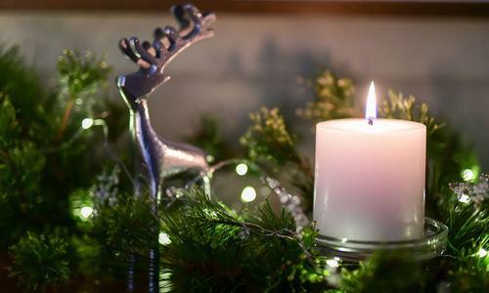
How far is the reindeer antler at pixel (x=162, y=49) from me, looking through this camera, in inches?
That's 21.2 in.
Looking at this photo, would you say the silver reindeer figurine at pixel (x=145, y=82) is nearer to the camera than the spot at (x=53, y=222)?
yes
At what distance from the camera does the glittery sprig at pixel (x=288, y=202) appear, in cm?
Depth: 48.6 cm.
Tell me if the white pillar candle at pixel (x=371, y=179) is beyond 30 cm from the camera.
yes
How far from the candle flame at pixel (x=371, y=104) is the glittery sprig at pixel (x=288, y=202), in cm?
Roughly 8.3 cm in a straight line.
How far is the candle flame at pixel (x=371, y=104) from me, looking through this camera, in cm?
Roughly 51.2 cm from the viewpoint.
